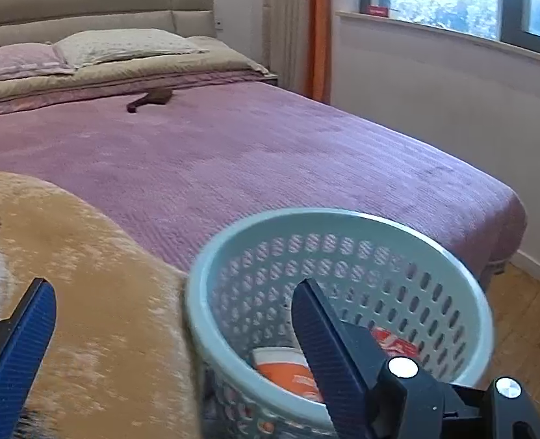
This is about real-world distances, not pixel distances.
pixel (112,324) to pixel (474,10) dist:
205.6 cm
purple cover position in the image:
(244,156)
range to pixel (430,326):
39.0 cm
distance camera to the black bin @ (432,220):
Black bin not visible
